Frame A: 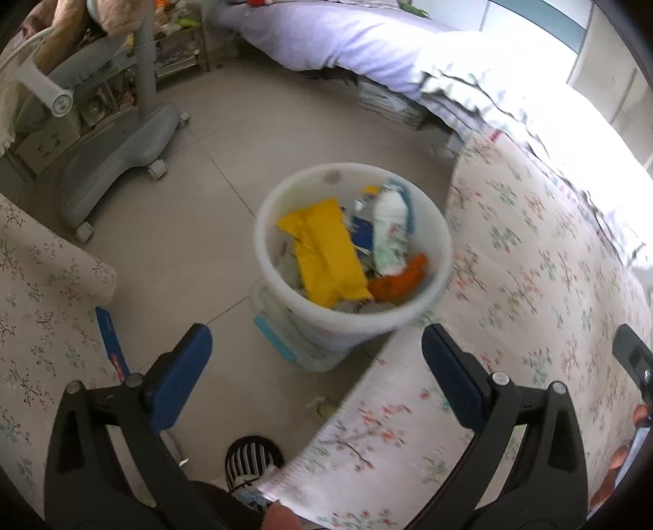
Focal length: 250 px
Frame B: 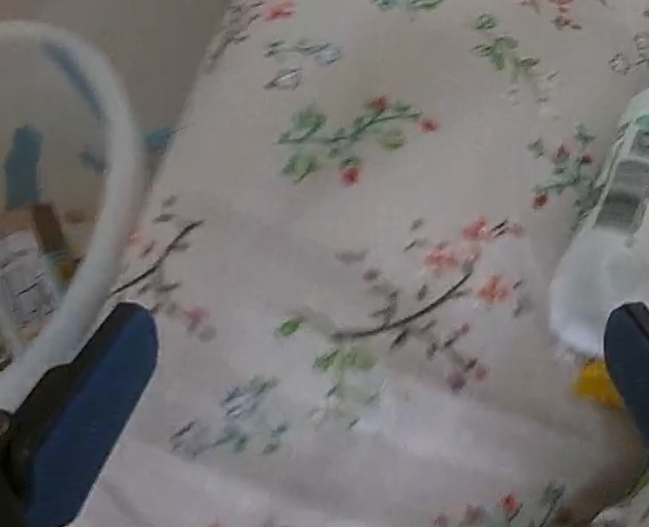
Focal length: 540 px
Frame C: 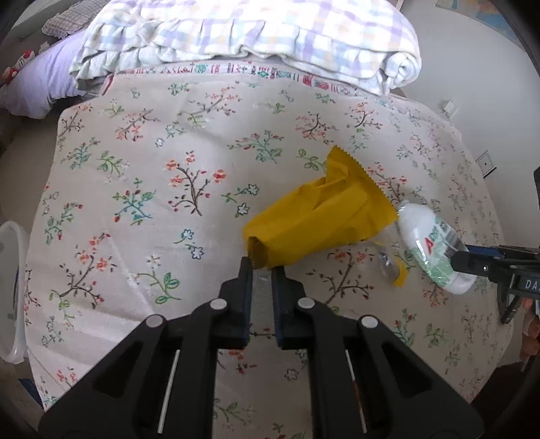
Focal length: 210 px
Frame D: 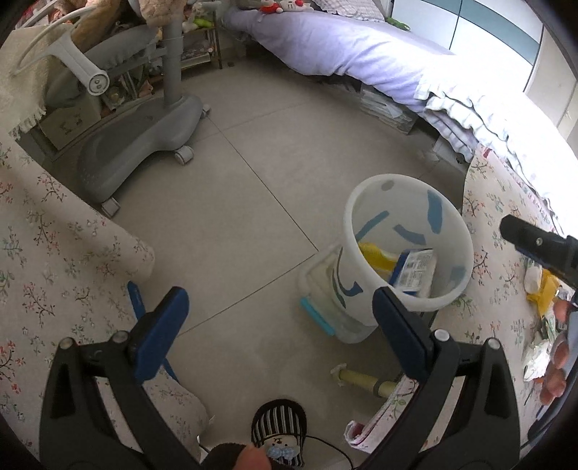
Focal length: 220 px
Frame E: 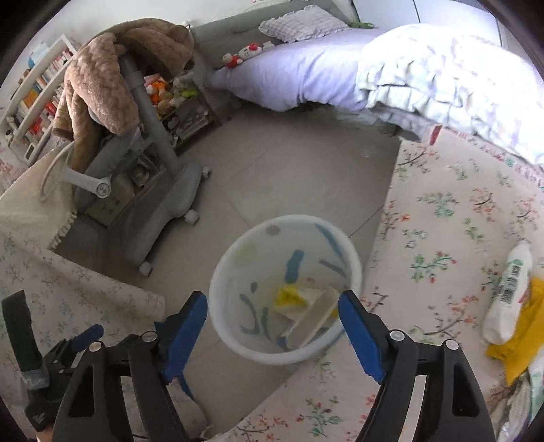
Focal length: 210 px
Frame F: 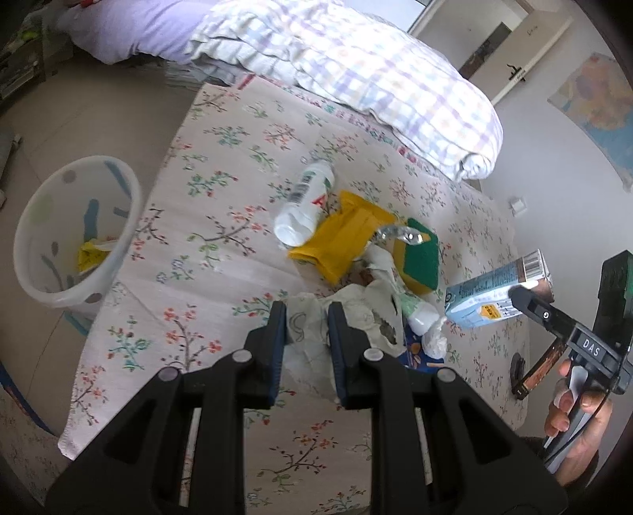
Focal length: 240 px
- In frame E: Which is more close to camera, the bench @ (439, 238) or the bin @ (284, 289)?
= bench
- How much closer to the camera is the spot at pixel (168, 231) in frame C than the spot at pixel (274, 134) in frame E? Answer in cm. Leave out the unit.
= 86.1
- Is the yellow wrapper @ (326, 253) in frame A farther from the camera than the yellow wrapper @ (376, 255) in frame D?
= no
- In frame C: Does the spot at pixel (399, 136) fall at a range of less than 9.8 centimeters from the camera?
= no
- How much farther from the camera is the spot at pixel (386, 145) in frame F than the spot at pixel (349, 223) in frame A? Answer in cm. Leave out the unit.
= 13.7
